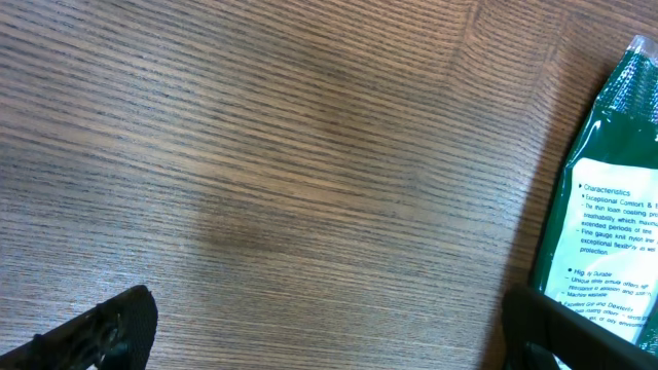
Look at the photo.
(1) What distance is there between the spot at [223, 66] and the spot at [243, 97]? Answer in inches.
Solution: 0.5 in
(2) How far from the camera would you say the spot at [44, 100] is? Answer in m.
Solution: 0.105 m
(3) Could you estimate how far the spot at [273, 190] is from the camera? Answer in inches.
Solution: 4.9 in
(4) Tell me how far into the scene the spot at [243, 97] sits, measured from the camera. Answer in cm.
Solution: 11.4 cm
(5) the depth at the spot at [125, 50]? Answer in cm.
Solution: 10.5 cm
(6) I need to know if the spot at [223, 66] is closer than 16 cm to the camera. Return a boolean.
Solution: True
